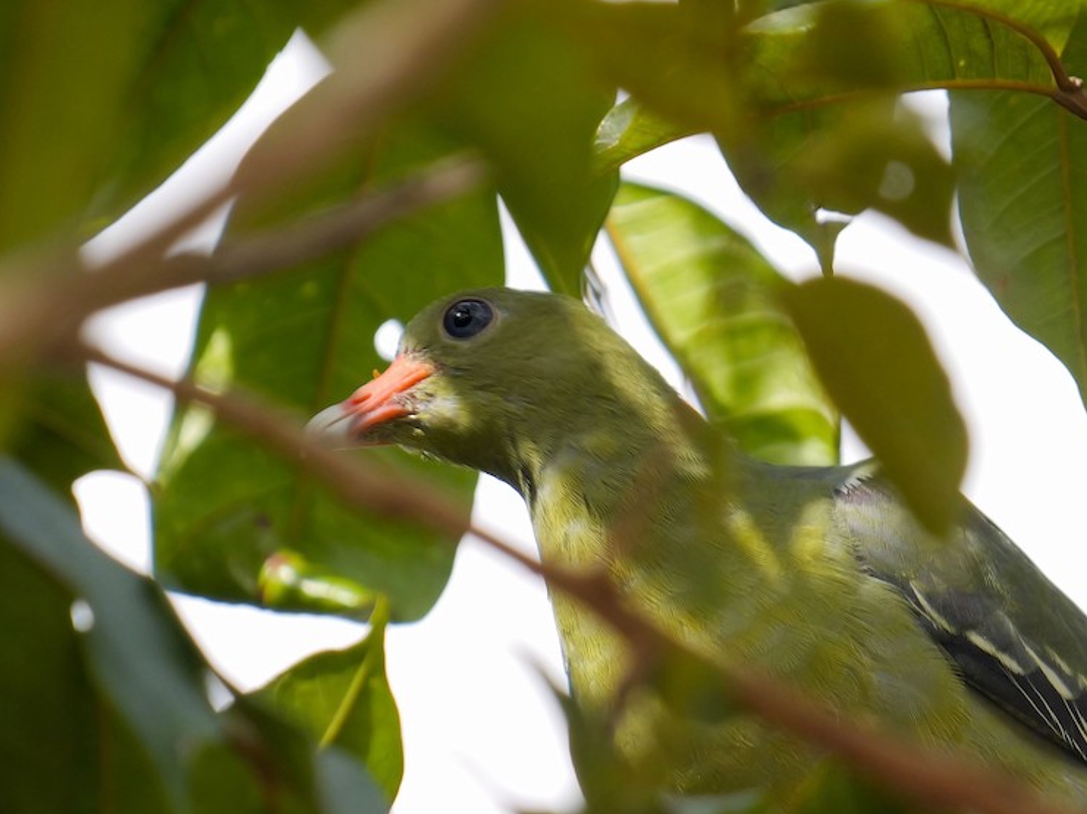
From the viewpoint of this photo, the green leaf @ (307,376) is eighty-three centimetres away.
